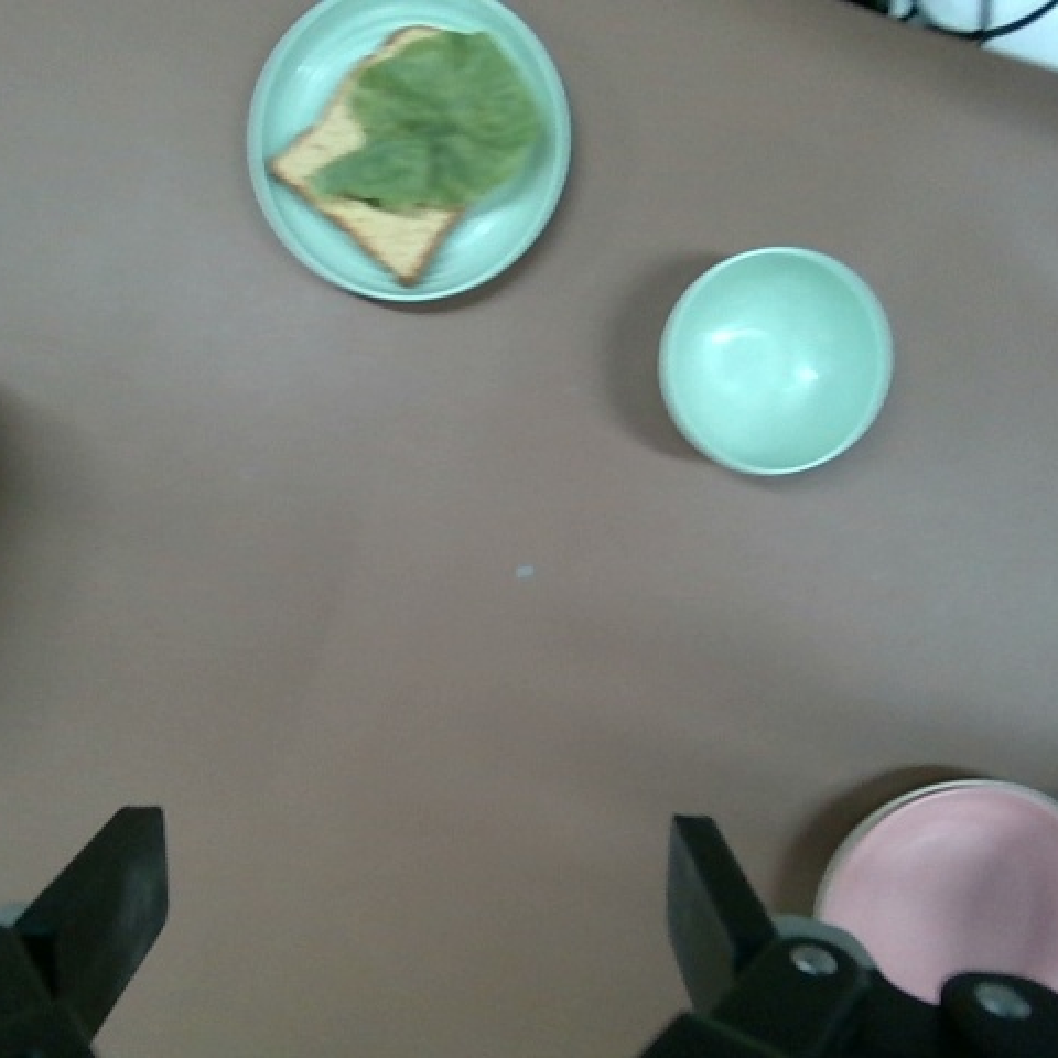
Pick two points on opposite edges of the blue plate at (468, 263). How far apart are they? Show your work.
Real size ~ 20.6 cm
Opposite edges: (247, 150), (569, 150)
Size in the image = 569 - 247 = 322 px
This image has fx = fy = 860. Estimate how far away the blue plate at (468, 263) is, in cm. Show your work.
Depth = focal length * real size / size in the image = 860 * 20.6 / 322 = 55.0 cm
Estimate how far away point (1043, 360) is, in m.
0.56
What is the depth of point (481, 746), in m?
0.59
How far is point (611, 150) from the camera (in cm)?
55.7
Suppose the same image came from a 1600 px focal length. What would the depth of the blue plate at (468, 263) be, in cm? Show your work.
Depth = focal length * real size / size in the image = 1600 * 20.6 / 322 = 102.4 cm
